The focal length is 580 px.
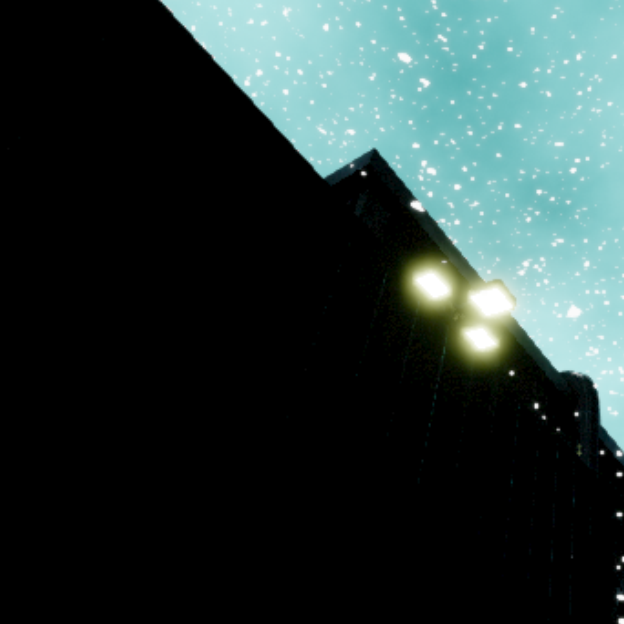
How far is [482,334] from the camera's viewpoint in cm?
1186

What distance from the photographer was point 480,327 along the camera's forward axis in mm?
11686

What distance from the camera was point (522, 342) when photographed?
783 inches

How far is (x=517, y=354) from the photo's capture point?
20202mm

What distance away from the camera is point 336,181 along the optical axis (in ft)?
55.6

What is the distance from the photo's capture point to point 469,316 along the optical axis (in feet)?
63.7
